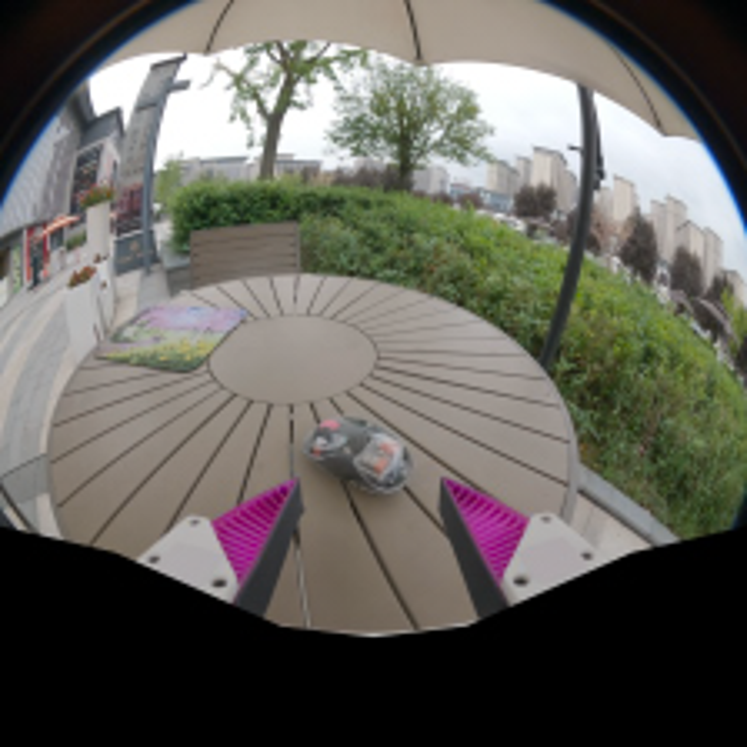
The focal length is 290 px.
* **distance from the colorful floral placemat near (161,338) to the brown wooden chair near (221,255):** 806 mm.
